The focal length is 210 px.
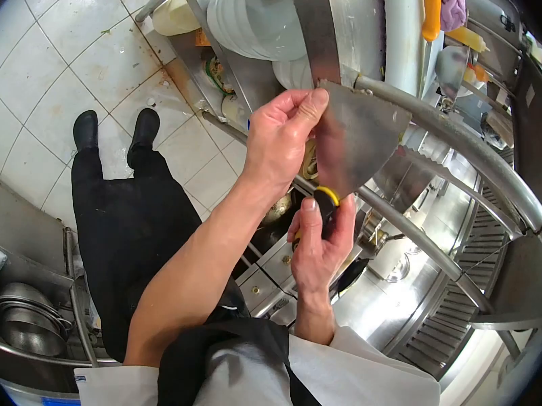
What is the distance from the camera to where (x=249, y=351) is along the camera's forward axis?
0.700 feet

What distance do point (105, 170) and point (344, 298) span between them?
6.888 ft

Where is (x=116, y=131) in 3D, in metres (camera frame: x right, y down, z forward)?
(-0.659, -0.304, 0.679)

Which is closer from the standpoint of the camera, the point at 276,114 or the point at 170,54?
the point at 276,114

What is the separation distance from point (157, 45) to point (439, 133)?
3.159ft

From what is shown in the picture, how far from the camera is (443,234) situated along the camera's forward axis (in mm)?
1919

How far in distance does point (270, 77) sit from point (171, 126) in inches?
25.05

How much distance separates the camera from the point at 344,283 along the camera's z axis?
1726 millimetres

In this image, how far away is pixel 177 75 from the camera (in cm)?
73.9

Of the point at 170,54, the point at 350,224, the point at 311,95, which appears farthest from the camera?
the point at 170,54

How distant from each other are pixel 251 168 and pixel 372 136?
121 mm

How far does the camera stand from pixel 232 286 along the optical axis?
439 millimetres

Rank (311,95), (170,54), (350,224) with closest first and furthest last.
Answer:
(311,95) → (350,224) → (170,54)

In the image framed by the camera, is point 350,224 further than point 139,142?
No

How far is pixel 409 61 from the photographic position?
157 millimetres

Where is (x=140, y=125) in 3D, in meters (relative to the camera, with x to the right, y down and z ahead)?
(-0.550, -0.330, 0.718)

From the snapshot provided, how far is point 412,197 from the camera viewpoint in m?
0.30

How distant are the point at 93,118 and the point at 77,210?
43.3cm

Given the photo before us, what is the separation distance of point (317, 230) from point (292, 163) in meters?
0.08

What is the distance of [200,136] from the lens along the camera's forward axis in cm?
102.2

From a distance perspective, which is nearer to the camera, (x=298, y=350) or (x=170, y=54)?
(x=298, y=350)

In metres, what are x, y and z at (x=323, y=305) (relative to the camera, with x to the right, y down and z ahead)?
(0.072, 0.140, 0.255)

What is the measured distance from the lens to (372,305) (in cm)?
187.7
